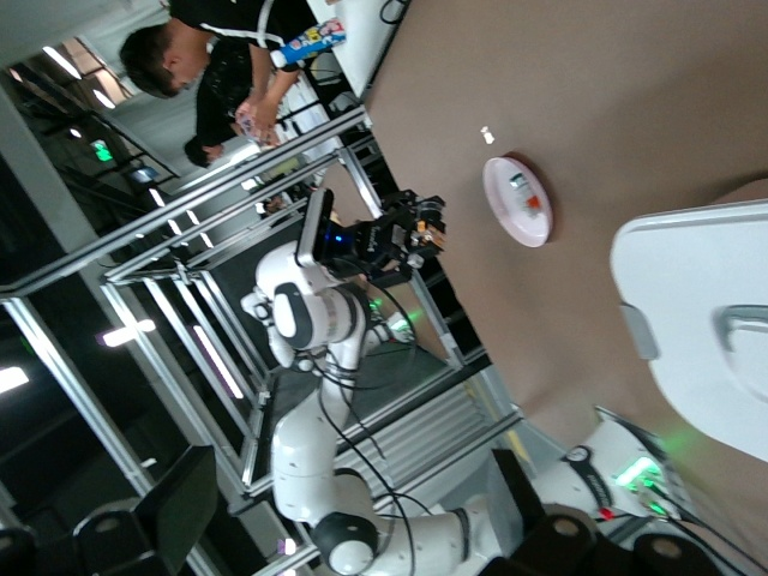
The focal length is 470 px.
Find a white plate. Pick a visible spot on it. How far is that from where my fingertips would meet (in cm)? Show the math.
Where the fingertips would meet: pixel (356, 458), depth ≈ 16.4 cm
White plate: pixel (519, 201), depth ≈ 84.0 cm
Ahead = object depth - fingertip depth = 84.0 - 16.4 = 67.6 cm
Right of the fingertips ≈ 25.0 cm
Down from the fingertips ≈ -22.1 cm
Straight-line distance = sqrt(ahead^2 + right^2 + down^2) = sqrt(67.6^2 + 25.0^2 + (-22.1)^2) = 75.4 cm
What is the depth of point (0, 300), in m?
1.258
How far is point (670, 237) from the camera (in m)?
0.369
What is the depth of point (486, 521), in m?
0.755
